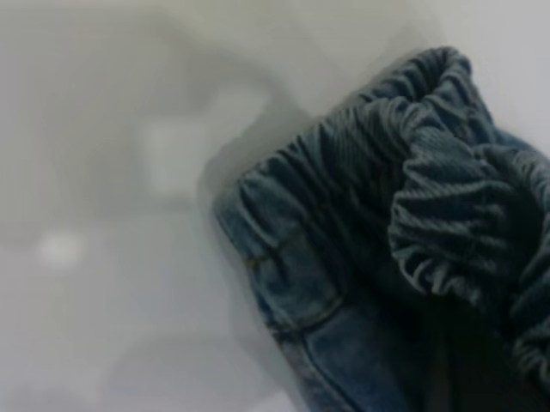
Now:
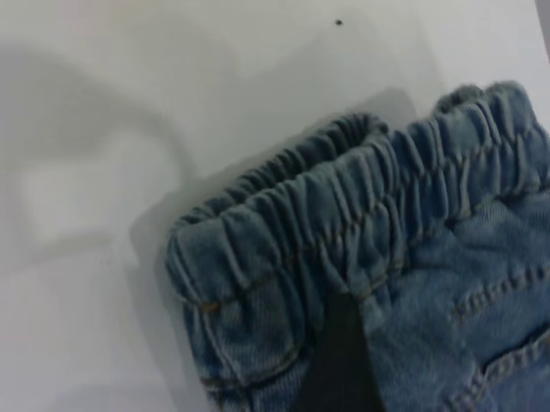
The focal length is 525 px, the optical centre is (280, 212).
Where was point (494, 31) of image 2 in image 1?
out of view
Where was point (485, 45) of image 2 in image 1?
out of view
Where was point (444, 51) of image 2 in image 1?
out of view
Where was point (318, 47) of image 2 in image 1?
out of view
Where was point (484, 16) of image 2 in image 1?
out of view
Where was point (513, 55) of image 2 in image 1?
out of view
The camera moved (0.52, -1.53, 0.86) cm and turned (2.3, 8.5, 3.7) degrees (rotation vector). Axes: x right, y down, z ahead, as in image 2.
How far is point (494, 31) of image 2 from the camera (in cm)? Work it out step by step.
Same point in image 1: out of view, so can't triangulate
Estimated depth ≈ 32.7 cm
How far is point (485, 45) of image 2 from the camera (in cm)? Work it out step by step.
Same point in image 1: out of view, so can't triangulate
Estimated depth ≈ 32.6 cm
